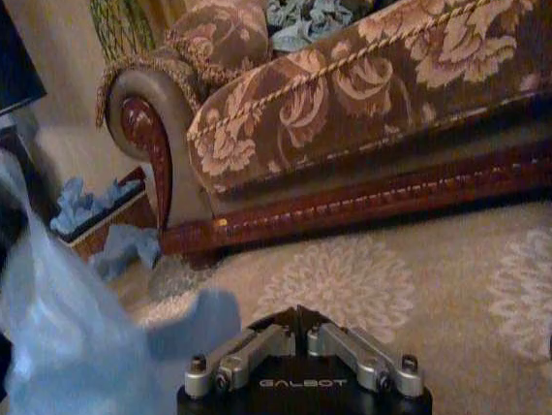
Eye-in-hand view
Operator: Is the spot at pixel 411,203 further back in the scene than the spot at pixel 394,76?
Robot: Yes
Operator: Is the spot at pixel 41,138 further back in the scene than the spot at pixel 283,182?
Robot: Yes
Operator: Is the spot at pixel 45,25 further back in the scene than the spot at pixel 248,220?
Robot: Yes
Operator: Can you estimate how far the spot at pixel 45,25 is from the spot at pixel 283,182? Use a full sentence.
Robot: The actual distance between the spot at pixel 283,182 and the spot at pixel 45,25 is close to 1.975 metres.
